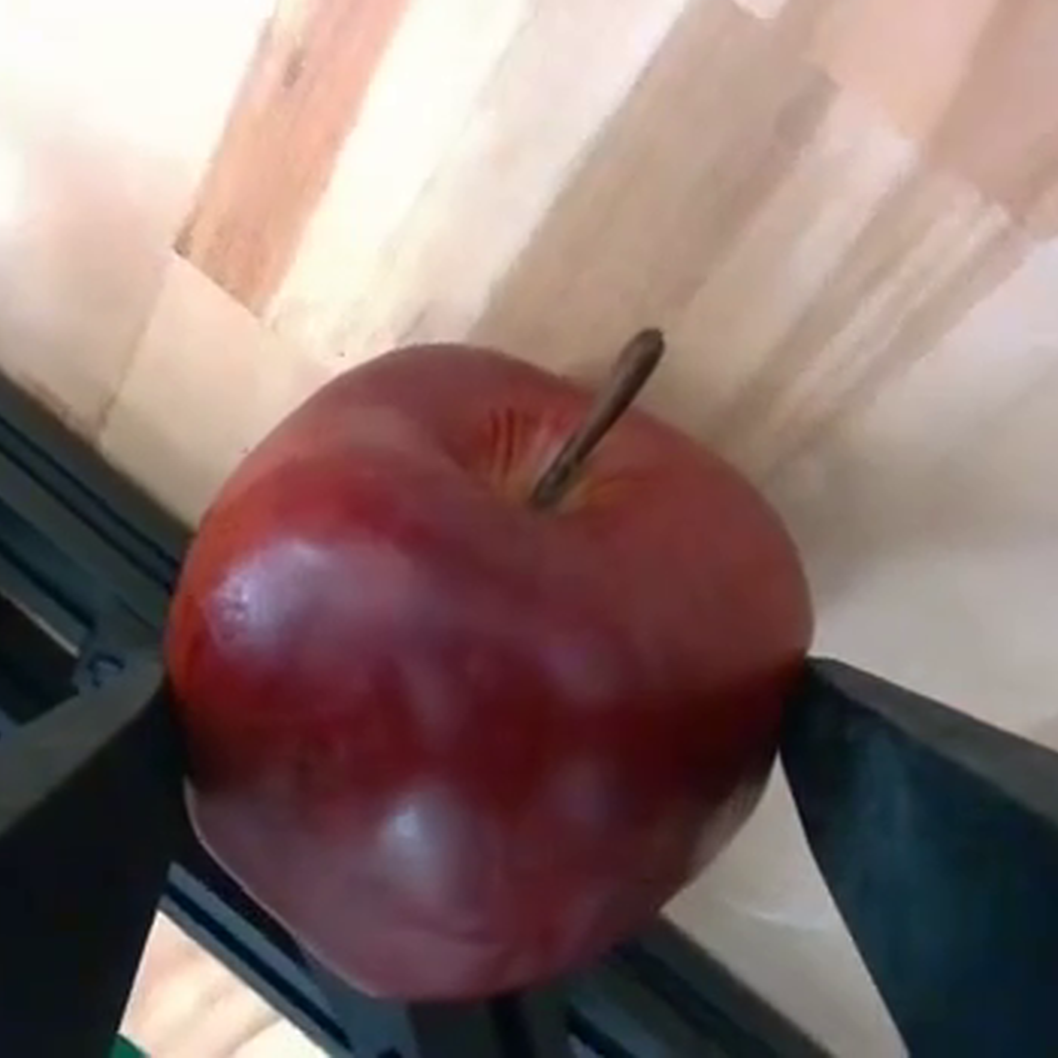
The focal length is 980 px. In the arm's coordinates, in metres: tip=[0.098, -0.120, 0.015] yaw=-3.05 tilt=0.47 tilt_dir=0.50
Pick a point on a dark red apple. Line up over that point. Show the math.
Dark red apple: at (485, 666)
Going straight down, the gripper lands at: (492, 693)
Gap right in the picture: about 0.005 m
Gap up in the picture: about 0.019 m
Picture right, in the arm's axes = (cos(yaw), sin(yaw)) = (cos(-3.05), sin(-3.05)) = (-0.996, -0.091)
Picture up, in the arm's axes = (-sin(yaw), cos(yaw)) = (0.091, -0.996)
Move = gap right * picture right + gap up * picture up = 0.005 * (-0.996, -0.091) + 0.019 * (0.091, -0.996) = (-0.003, -0.019) m
Goal = tip + move = (0.098, -0.120) + (-0.003, -0.019) = (0.095, -0.139) m
Distance to move = sqrt((-0.003)^2 + (-0.019)^2) = 0.019 m
Lined up already (within 0.02 m)? 0.019 < 0.02, so yes
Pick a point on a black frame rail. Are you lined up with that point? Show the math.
Black frame rail: at (1, 606)
Going straight down, the gripper lands at: (492, 693)
Gap right in the picture: about -0.099 m
Gap up in the picture: about -0.028 m (measured parallel to the ground, though from here the point appears above the landing spot)
Picture right, in the arm's axes = (cos(yaw), sin(yaw)) = (cos(-3.05), sin(-3.05)) = (-0.996, -0.091)
Picture up, in the arm's axes = (-sin(yaw), cos(yaw)) = (0.091, -0.996)
Move = gap right * picture right + gap up * picture up = -0.099 * (-0.996, -0.091) + (-0.028) * (0.091, -0.996) = (0.096, 0.037) m
Goal = tip + move = (0.098, -0.120) + (0.096, 0.037) = (0.194, -0.083) m
Distance to move = sqrt(0.096^2 + 0.037^2) = 0.103 m
Lined up (within 0.02 m)? 0.103 >= 0.02, so no
